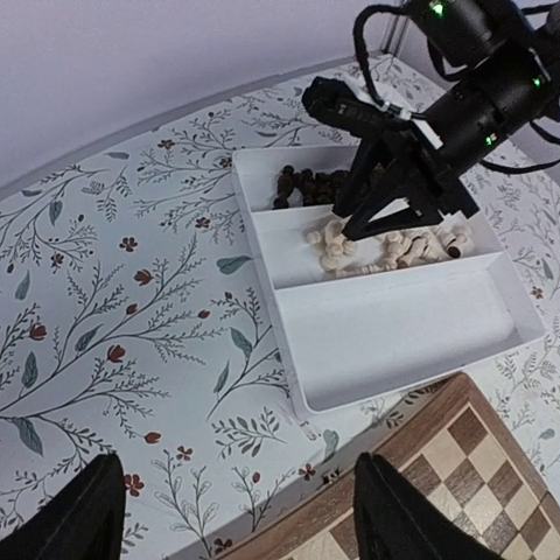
Relative to the jaws, the side-to-side position of the white two-compartment tray at (359, 338) is 0.10 m right.
The fingertips would draw level with the white two-compartment tray at (359, 338) after a forward move of 0.21 m.
